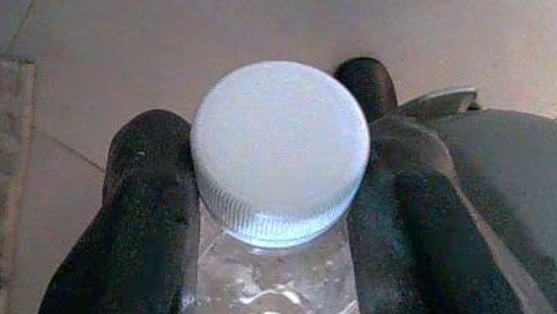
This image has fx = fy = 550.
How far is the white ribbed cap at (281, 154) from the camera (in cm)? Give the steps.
Physical size ~ 2.7 cm
Edge pixels: (192, 154), (368, 154)
Size in the image = 368 - 192 = 176 px
Depth = focal length * physical size / size in the image = 550 * 2.7 / 176 = 8.4 cm
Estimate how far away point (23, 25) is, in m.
0.685
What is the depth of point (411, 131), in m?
0.092
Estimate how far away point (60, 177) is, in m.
0.707
